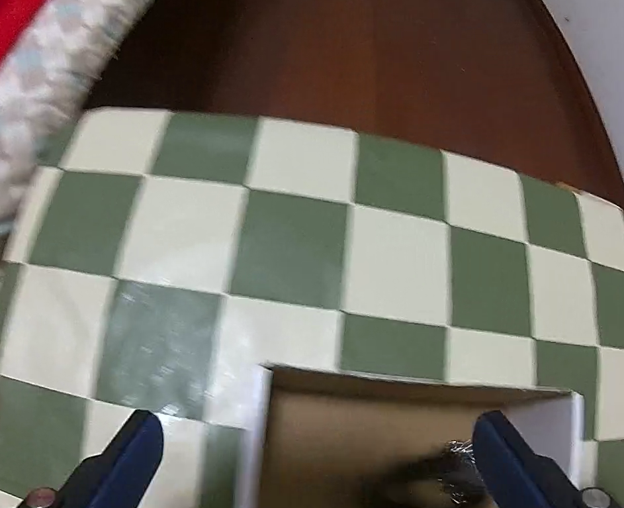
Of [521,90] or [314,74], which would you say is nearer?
[314,74]

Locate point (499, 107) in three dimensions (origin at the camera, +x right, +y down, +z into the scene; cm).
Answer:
(52.0, -42.2, 100.3)

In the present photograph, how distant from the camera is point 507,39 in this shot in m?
1.174

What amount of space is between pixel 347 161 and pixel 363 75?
2.512 feet

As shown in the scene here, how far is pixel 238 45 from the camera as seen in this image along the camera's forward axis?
938mm

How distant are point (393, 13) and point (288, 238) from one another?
1152 mm

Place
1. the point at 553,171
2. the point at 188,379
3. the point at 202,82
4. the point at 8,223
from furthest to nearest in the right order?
the point at 553,171 → the point at 202,82 → the point at 8,223 → the point at 188,379

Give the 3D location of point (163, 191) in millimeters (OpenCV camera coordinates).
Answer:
(-103, -45, 267)

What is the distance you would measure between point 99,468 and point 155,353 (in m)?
0.161

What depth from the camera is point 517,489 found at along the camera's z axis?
0.074m

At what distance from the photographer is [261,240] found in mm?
263

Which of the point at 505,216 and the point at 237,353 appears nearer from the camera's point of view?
the point at 237,353

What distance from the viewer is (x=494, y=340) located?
0.852 ft

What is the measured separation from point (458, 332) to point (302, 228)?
0.415ft

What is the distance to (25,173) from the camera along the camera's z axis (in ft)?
0.938

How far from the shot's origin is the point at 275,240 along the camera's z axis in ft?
0.869

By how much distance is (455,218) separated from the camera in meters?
0.293

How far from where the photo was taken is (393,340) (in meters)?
0.249

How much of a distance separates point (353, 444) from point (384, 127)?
79.3 centimetres

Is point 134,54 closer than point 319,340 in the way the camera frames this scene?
No

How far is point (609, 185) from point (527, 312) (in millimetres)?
997

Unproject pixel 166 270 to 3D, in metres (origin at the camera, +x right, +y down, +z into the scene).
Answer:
(-0.092, 0.009, 0.247)

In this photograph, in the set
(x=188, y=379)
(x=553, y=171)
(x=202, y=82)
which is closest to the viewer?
(x=188, y=379)
